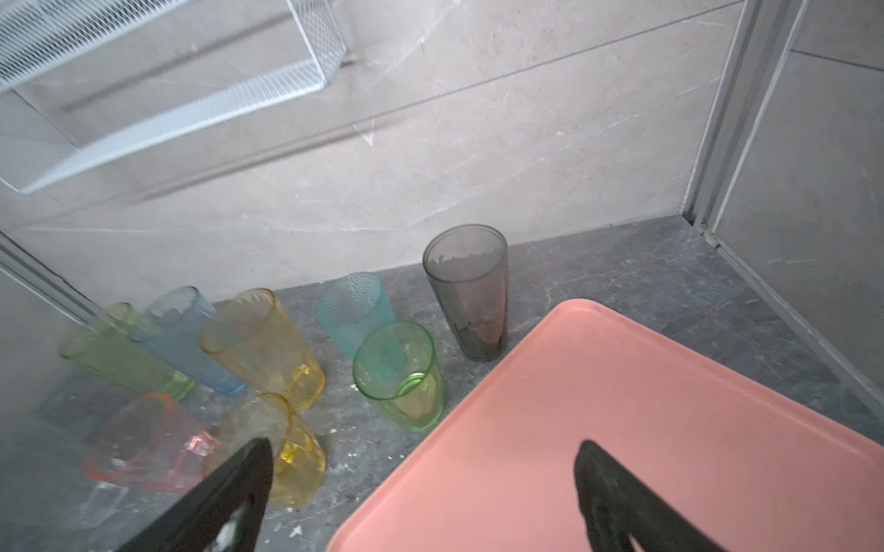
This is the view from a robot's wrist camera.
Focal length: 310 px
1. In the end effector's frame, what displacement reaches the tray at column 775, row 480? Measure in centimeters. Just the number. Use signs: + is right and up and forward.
[27.2, -14.9, 8.2]
